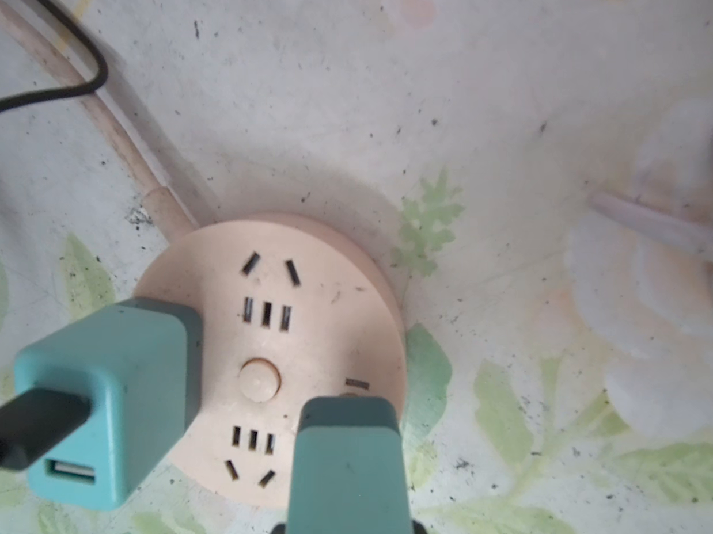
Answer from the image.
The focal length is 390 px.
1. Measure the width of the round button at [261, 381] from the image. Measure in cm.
Roughly 1.4 cm
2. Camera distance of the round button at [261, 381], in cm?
Roughly 12.9 cm
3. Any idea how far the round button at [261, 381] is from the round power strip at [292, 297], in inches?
Roughly 1.1 in
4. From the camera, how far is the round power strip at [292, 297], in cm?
Roughly 12.2 cm
